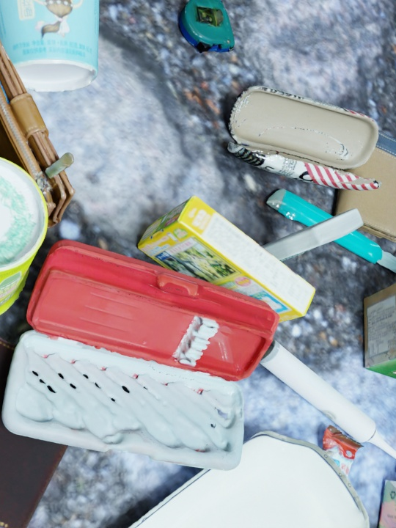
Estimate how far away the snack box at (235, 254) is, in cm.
59.2
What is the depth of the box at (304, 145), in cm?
67.3
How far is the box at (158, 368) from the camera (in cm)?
53.4
